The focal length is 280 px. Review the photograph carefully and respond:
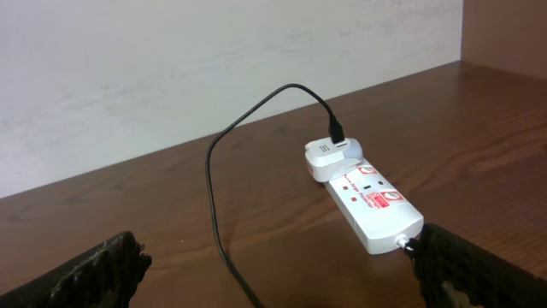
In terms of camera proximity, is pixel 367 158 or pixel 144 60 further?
pixel 144 60

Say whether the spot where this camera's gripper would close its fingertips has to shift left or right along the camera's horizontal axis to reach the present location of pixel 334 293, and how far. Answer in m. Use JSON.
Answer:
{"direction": "right", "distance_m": 0.057}

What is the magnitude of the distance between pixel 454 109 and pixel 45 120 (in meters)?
0.754

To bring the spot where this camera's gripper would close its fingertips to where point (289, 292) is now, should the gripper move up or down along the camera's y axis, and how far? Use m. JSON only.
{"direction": "down", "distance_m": 0.096}

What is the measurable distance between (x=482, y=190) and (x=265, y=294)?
266 millimetres

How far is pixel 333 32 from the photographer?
0.559 m

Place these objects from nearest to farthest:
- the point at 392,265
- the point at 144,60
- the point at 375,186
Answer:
the point at 392,265, the point at 375,186, the point at 144,60

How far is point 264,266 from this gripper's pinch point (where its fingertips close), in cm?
21.3

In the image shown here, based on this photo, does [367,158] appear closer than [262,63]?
Yes

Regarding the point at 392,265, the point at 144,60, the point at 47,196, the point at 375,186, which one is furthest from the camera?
the point at 47,196

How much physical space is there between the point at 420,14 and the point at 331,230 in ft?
1.707

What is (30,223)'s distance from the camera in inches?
18.93

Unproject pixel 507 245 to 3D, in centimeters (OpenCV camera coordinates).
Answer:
(21.6, 8.5, 25.1)

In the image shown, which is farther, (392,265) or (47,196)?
(47,196)

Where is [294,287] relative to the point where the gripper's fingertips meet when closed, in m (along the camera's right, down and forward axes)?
(0.023, 0.094, 0.168)

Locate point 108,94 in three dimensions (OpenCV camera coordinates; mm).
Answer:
(-316, -112, 534)

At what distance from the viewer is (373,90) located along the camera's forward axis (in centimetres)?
61.1

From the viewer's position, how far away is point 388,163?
0.388 m

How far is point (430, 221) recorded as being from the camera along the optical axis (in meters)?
0.292

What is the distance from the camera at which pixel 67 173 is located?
591mm

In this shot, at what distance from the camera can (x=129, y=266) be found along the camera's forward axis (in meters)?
0.090

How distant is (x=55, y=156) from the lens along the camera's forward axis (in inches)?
22.44

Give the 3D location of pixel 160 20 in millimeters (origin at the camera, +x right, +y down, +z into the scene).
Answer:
(-198, -237, 493)

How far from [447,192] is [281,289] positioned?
0.220 m

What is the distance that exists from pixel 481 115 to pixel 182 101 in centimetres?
53.4

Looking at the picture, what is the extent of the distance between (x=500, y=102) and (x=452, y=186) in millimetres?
244

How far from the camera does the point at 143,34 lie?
0.498 m
